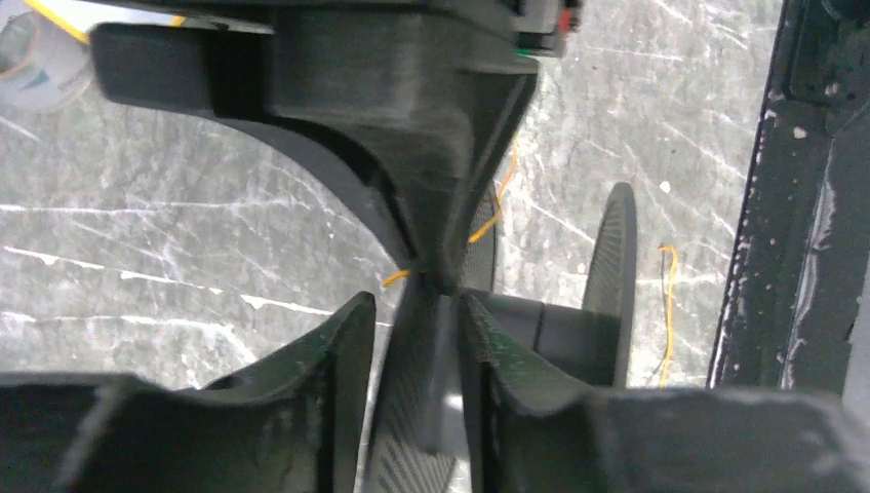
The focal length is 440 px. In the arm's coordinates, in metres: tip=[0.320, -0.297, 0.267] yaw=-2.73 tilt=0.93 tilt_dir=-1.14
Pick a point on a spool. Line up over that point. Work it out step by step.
Spool: pixel (46, 72)
Spot straight below the gripper: (415, 301)
Gap right in the picture ≈ -0.327 m
Gap up in the picture ≈ 0.171 m
Picture right, in the arm's axes = (cos(yaw), sin(yaw)) = (cos(-2.73), sin(-2.73)) = (-0.916, -0.400)
Picture up, in the arm's axes = (-sin(yaw), cos(yaw)) = (0.400, -0.916)
Move = gap right × picture right + gap up × picture up = -0.327 × (-0.916, -0.400) + 0.171 × (0.400, -0.916) = (0.368, -0.026) m
Goal = tip + move = (0.320, -0.297) + (0.368, -0.026) = (0.688, -0.323) m
Length of the move = √(0.368² + (-0.026)²) = 0.369 m
Lined up before moving (within 0.02 m)? 0.369 ≥ 0.02, so no
